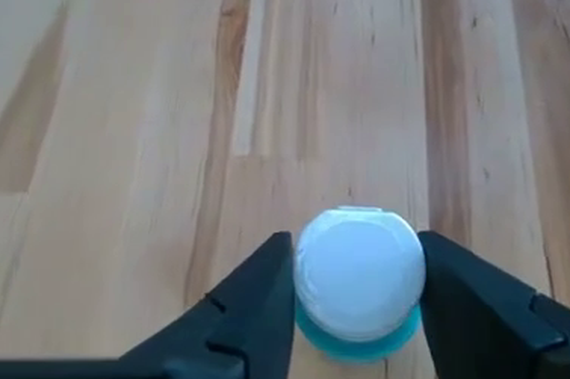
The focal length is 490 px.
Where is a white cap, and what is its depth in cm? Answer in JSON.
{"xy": [360, 264], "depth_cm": 9.4}
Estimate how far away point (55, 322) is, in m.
0.200
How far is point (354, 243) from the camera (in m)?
0.096
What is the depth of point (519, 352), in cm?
6.1
